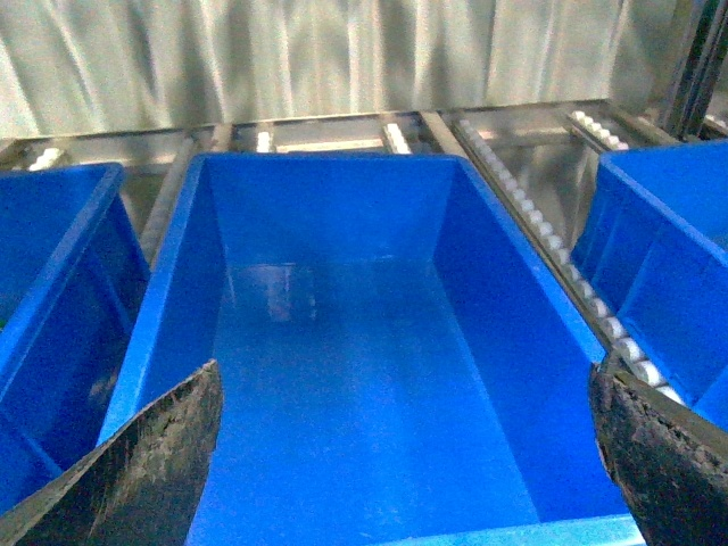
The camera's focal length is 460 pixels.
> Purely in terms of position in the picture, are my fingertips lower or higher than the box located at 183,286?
In the picture, the fingertips appear lower than the box located at 183,286.
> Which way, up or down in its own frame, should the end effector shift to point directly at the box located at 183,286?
In the gripper's frame, pointing straight at the box located at 183,286 requires the gripper to move down.
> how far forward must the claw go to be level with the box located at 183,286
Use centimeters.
The box located at 183,286 lies ahead of the gripper tips, along the gripper axis, by 29.4 cm.
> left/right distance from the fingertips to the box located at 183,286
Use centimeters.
The arm's lateral step to align the jaws with the box located at 183,286 is 18.1 cm to the left.
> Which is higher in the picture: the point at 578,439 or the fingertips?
In the picture, the fingertips appear higher than the point at 578,439.
